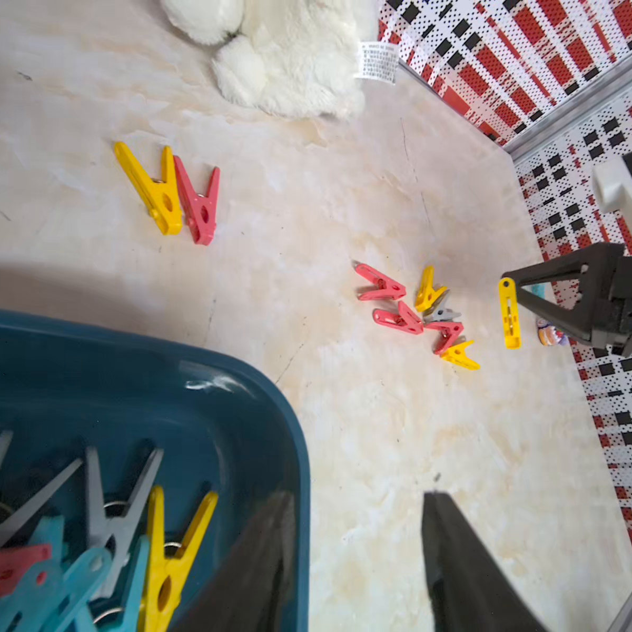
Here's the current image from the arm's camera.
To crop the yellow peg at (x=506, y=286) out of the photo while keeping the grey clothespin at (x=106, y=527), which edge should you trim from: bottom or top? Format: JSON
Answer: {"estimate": "top"}
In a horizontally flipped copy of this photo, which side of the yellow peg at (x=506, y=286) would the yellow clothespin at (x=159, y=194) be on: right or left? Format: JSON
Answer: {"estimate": "right"}
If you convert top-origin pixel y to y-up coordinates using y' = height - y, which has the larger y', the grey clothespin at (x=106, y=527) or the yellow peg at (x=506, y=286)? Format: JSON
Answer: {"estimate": "the yellow peg"}
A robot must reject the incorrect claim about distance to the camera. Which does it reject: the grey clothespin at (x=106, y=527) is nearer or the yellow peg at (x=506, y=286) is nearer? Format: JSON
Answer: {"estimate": "the yellow peg is nearer"}
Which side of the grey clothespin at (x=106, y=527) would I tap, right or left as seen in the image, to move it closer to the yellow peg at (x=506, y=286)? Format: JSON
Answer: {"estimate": "left"}
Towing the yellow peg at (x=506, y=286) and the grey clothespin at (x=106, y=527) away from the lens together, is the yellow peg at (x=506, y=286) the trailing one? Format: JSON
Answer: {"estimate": "no"}
